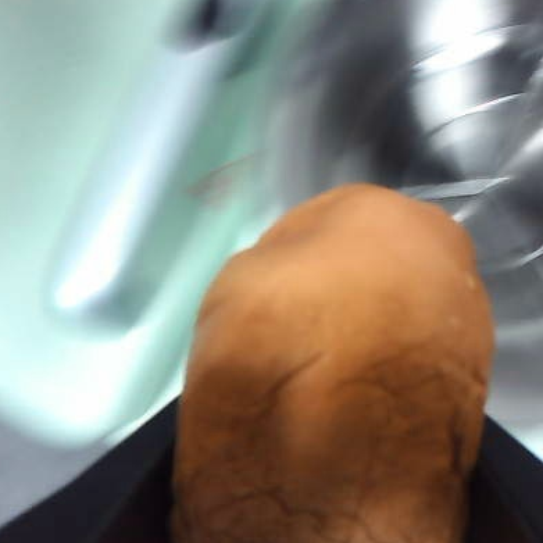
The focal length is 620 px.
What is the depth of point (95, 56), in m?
0.249
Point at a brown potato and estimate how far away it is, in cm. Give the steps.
Location: (331, 420)
Edges: (187, 378), (482, 415)
Apparent size = √((482 − 187)² + (415 − 378)²) = 297 px
Real size ≈ 4.3 cm
Distance = focal length × real size ÷ apparent size = 620 × 4.3 ÷ 297 = 9.0 cm
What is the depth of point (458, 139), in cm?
22.5
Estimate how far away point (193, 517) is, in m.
0.085
